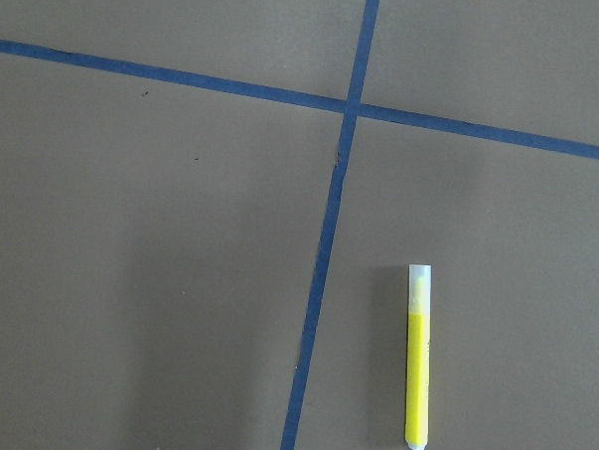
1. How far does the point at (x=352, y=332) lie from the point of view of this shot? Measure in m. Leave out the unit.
0.35
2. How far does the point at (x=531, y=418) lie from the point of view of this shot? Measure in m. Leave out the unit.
0.34
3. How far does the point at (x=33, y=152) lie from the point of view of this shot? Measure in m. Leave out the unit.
0.36
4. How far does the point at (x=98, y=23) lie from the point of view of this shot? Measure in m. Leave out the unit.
0.37
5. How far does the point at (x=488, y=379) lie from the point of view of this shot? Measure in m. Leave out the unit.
0.34
